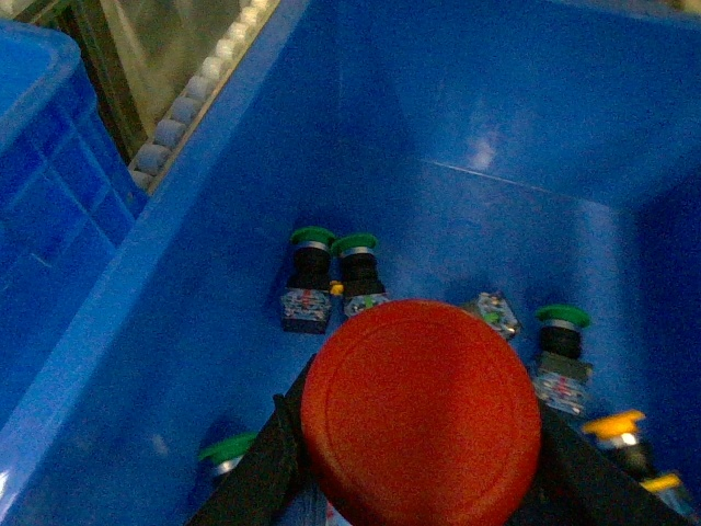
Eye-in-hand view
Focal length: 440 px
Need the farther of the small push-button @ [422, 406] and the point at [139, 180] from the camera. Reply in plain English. The point at [139, 180] is further away.
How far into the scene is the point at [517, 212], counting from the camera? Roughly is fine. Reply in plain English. Approximately 42 cm.
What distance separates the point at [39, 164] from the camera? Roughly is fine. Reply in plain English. Estimated at 22 cm.
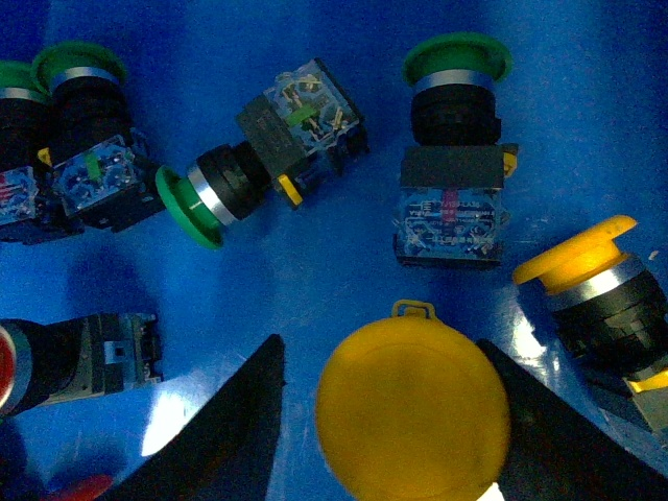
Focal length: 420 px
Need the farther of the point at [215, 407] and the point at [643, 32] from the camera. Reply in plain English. The point at [643, 32] is further away.
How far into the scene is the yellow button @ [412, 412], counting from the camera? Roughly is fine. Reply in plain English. Approximately 8 cm.
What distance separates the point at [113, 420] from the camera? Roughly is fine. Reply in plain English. Estimated at 18 cm.
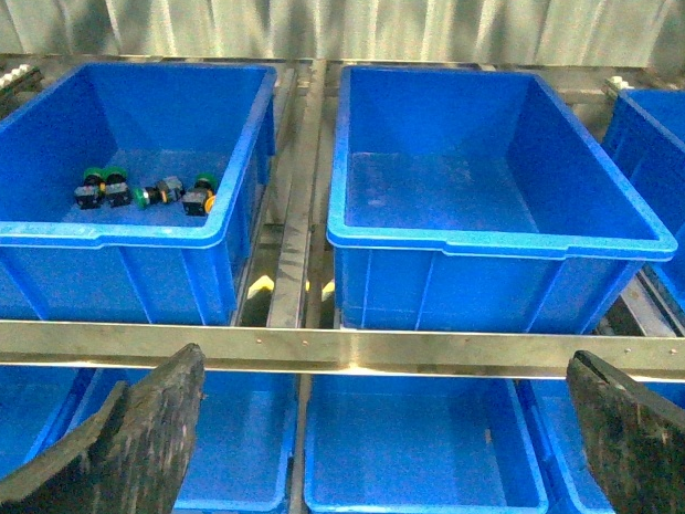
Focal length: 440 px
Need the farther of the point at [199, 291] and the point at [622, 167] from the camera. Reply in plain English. The point at [622, 167] is further away.
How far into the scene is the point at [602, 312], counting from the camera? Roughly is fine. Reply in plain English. Approximately 51 cm.
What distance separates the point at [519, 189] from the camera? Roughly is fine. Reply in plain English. Estimated at 80 cm.
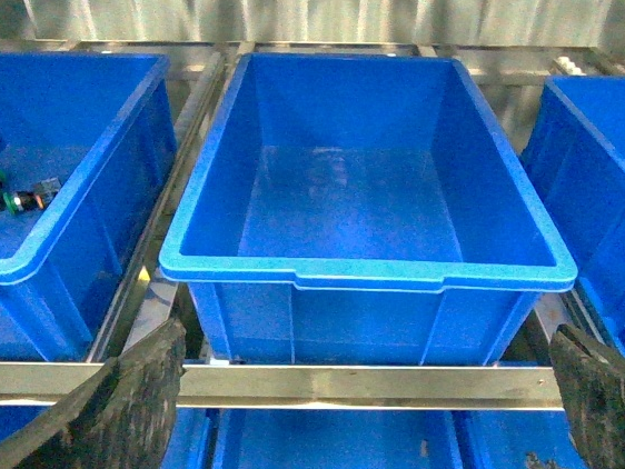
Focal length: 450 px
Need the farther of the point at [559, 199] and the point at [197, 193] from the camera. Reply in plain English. The point at [559, 199] is further away.
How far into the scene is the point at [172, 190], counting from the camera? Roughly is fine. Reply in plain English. Approximately 67 cm.
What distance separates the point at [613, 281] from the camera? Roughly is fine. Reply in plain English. Estimated at 51 cm.
